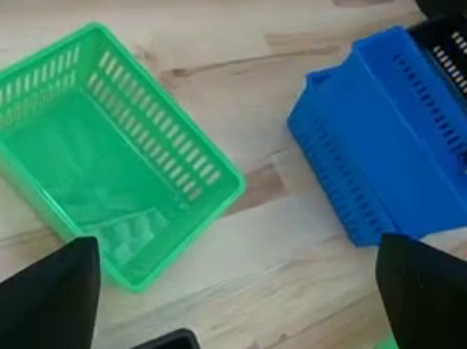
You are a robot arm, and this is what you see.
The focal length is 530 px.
Q1. Could you tell me whether the blue basket at (384,126) would fit into a gap 300 mm wide?
[A] Yes [B] No
A1. [A] Yes

Q2. Checking: how far is the blue basket at (384,126) from my camera right now?
[A] 234 mm [B] 386 mm
A2. [B] 386 mm

